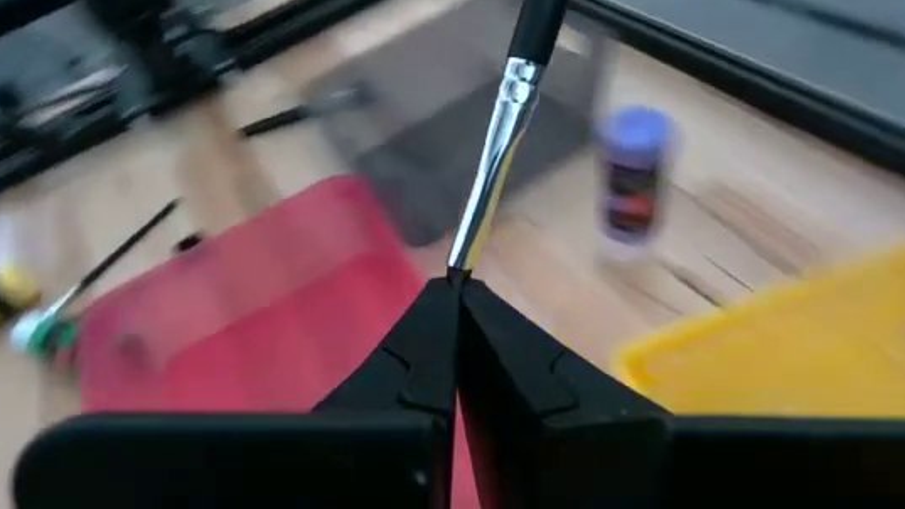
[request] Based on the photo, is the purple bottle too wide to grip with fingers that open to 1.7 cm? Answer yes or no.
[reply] Yes.
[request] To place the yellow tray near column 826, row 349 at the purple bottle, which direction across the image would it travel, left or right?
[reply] Left.
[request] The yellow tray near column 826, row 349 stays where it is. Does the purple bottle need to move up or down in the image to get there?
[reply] Down.
